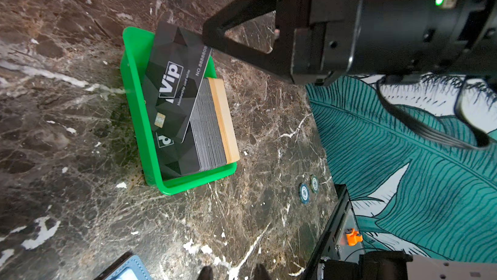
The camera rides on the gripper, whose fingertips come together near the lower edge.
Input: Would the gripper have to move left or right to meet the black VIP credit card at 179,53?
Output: left
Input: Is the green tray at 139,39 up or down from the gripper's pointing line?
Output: up
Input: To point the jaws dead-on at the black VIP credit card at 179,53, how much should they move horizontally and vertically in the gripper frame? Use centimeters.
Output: 4.0 left / 8.4 up
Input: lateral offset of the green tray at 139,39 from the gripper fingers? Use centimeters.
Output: 7.5 left
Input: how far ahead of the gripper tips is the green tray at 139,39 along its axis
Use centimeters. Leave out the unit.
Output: 13.5
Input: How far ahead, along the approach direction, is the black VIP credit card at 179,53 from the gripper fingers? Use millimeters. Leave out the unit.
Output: 126
